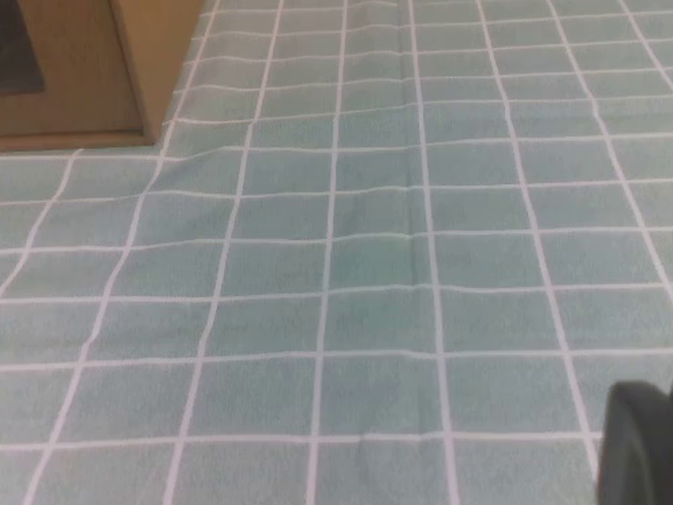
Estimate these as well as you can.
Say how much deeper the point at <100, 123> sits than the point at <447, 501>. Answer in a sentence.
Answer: Subtracting the depth of the point at <447, 501> from that of the point at <100, 123> gives 182 millimetres.
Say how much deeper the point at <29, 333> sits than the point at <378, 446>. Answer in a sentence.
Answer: Subtracting the depth of the point at <378, 446> from that of the point at <29, 333> gives 57 millimetres.
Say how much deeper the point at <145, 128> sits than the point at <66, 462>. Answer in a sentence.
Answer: Subtracting the depth of the point at <66, 462> from that of the point at <145, 128> gives 157 millimetres.
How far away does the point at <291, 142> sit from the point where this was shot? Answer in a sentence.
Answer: The point at <291, 142> is at a depth of 428 millimetres.
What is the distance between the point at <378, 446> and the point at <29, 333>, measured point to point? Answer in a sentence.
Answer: The Euclidean distance from the point at <378, 446> to the point at <29, 333> measures 150 millimetres.
